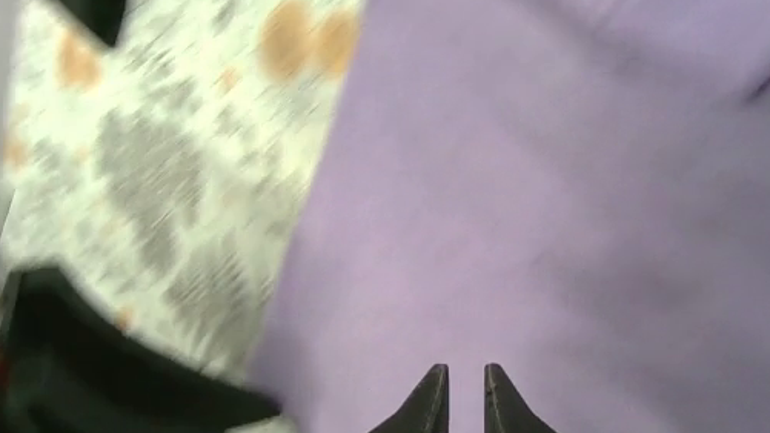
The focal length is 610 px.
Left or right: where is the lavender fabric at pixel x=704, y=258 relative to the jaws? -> right
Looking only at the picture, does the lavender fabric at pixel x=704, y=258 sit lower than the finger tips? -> no
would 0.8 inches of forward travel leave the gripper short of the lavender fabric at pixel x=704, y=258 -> yes
